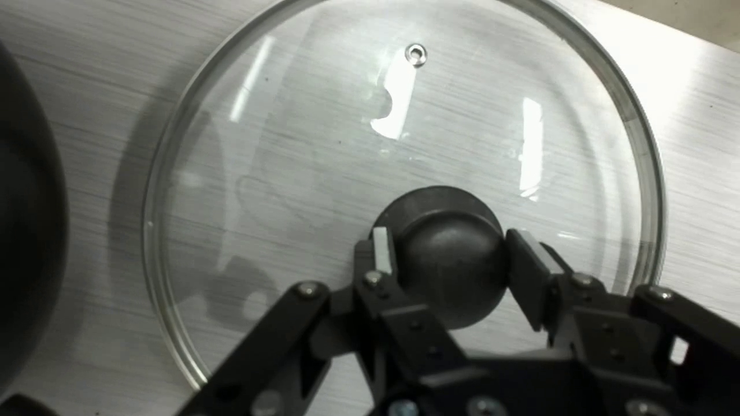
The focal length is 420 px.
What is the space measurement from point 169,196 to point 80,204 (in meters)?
0.042

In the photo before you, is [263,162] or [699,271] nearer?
[263,162]

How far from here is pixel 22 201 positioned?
159mm

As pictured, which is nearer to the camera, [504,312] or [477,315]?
[477,315]

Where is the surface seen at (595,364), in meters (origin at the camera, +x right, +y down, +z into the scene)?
(0.045, 0.032, 0.087)

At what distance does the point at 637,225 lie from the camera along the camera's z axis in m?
0.236

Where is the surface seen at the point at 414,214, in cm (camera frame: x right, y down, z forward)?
(1.7, 0.2, 16.6)

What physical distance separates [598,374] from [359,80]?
0.551ft

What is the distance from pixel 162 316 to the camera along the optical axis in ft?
0.660

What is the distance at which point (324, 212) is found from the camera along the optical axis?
0.710ft

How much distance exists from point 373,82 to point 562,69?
0.099m

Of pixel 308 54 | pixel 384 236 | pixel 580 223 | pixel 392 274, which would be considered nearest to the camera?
pixel 392 274

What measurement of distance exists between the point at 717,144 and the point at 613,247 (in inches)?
3.18

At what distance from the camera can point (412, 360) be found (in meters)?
0.088

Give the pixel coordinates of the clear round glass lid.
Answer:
[346, 167]

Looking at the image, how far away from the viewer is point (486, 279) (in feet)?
0.527

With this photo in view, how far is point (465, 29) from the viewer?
0.697ft

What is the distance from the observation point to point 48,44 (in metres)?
0.196
